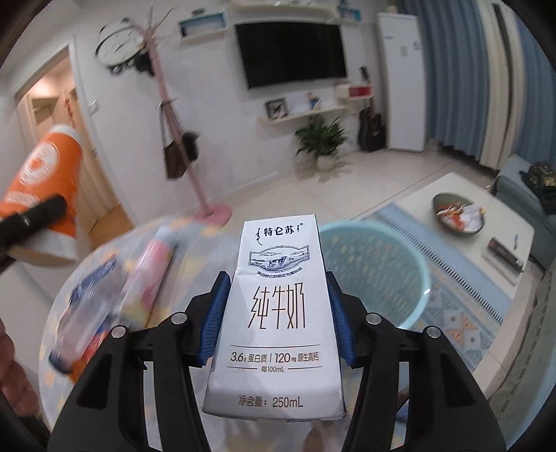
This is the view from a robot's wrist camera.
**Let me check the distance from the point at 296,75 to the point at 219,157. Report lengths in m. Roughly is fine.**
0.99m.

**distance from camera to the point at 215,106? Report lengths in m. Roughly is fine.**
1.46m.

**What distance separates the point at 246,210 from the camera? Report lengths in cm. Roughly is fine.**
173cm.

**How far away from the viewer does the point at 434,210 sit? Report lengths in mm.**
694mm.

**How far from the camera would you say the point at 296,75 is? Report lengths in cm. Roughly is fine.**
152cm.

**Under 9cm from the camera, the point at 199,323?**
Yes.

